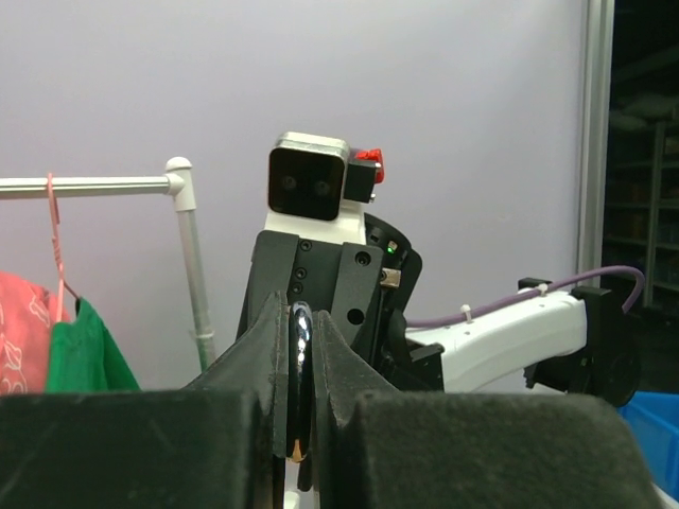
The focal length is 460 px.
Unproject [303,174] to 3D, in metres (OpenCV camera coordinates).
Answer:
(-0.018, -0.041, 0.234)

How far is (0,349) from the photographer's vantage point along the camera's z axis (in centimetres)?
35.0

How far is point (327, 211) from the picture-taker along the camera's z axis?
23.8cm

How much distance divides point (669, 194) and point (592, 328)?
4319mm

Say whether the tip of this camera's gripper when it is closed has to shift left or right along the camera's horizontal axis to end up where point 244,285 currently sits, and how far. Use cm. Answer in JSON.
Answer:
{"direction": "left", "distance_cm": 14.5}

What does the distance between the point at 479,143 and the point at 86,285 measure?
0.693 metres

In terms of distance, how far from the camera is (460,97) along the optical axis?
0.792 metres

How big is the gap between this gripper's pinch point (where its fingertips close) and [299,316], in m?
0.018

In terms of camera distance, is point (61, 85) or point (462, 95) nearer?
point (61, 85)

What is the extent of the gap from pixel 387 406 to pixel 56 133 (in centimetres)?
80.1

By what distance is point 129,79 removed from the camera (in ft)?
2.255

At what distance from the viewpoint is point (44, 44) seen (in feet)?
2.162

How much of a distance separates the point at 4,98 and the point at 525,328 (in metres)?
0.775

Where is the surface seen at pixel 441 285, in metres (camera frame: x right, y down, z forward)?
(0.179, 0.055, 0.820)

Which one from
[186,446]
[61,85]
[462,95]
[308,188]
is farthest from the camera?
[462,95]

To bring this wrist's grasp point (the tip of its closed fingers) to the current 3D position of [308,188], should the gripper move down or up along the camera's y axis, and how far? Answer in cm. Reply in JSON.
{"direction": "up", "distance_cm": 5.4}

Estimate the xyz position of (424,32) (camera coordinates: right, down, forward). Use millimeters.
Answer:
(140, -366, 765)

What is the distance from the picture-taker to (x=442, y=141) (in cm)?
79.4

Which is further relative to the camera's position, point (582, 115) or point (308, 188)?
point (582, 115)

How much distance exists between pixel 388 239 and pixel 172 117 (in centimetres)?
53.4

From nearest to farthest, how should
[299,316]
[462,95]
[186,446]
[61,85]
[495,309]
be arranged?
1. [186,446]
2. [299,316]
3. [495,309]
4. [61,85]
5. [462,95]

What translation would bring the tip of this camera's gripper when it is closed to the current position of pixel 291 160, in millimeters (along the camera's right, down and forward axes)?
(-14, -68, 84)

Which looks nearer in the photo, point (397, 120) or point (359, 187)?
point (359, 187)

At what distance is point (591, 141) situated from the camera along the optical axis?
0.829 metres

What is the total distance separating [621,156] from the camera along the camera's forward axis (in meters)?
4.203

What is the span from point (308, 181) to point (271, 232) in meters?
0.035

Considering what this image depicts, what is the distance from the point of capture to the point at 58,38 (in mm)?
662
